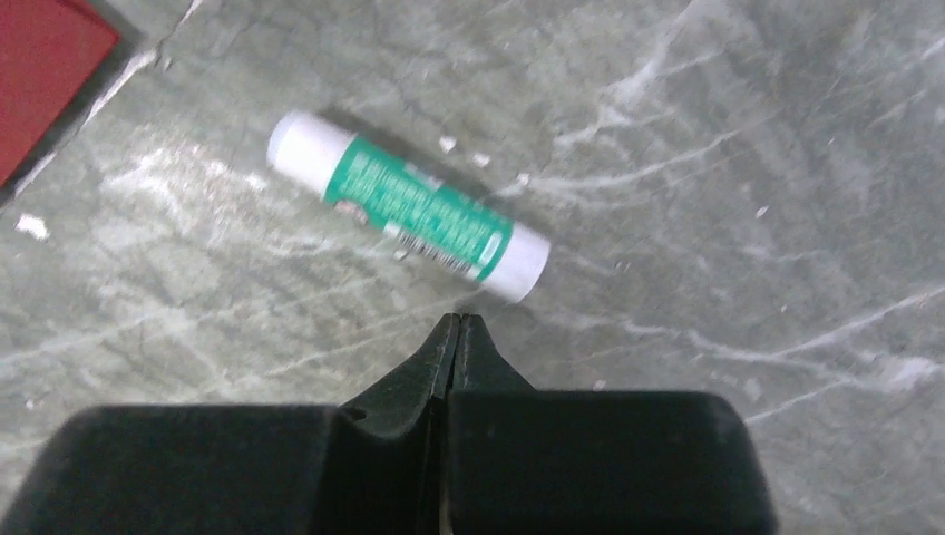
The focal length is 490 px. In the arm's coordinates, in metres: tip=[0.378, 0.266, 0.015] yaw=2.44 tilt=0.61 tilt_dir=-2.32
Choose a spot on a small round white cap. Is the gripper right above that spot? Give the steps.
Small round white cap: at (310, 142)
Where the gripper would land: (462, 320)
Gap right in the picture ≈ -0.038 m
Gap up in the picture ≈ 0.056 m
Picture right, in the arm's axes = (cos(yaw), sin(yaw)) = (cos(2.44), sin(2.44)) = (-0.764, 0.645)
Picture up, in the arm's axes = (-sin(yaw), cos(yaw)) = (-0.645, -0.764)
Move = gap right × picture right + gap up × picture up = -0.038 × (-0.764, 0.645) + 0.056 × (-0.645, -0.764) = (-0.007, -0.067) m
New position = tip + move = (0.378, 0.266) + (-0.007, -0.067) = (0.371, 0.199) m
Length of the move = √((-0.007)² + (-0.067)²) = 0.067 m
Lined up (within 0.02 m)? 0.067 ≥ 0.02, so no
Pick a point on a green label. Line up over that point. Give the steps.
Green label: at (395, 197)
Where the gripper would land: (462, 320)
Gap right in the picture ≈ -0.017 m
Gap up in the picture ≈ 0.042 m
Picture right, in the arm's axes = (cos(yaw), sin(yaw)) = (cos(2.44), sin(2.44)) = (-0.764, 0.645)
Picture up, in the arm's axes = (-sin(yaw), cos(yaw)) = (-0.645, -0.764)
Move = gap right × picture right + gap up × picture up = -0.017 × (-0.764, 0.645) + 0.042 × (-0.645, -0.764) = (-0.014, -0.043) m
New position = tip + move = (0.378, 0.266) + (-0.014, -0.043) = (0.364, 0.223) m
Length of the move = √((-0.014)² + (-0.043)²) = 0.045 m
Already lined up (within 0.02 m)? 0.045 ≥ 0.02, so no
